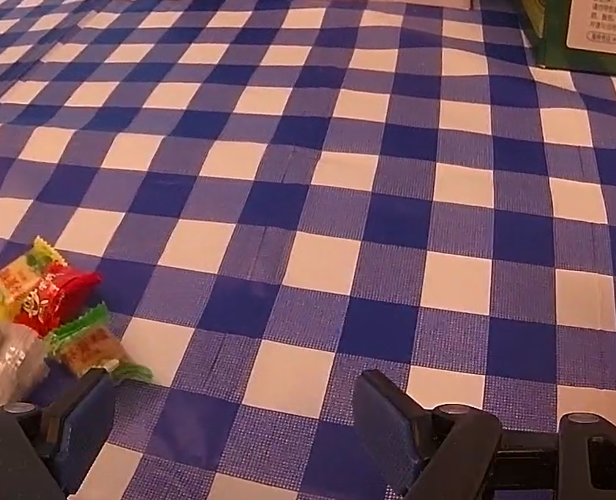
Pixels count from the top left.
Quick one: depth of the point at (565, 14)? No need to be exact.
0.31 m

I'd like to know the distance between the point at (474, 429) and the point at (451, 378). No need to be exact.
0.12 m

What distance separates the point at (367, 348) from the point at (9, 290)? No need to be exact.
0.15 m

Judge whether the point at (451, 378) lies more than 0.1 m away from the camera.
yes

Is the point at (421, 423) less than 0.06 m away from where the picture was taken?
no

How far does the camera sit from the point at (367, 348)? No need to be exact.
0.22 m

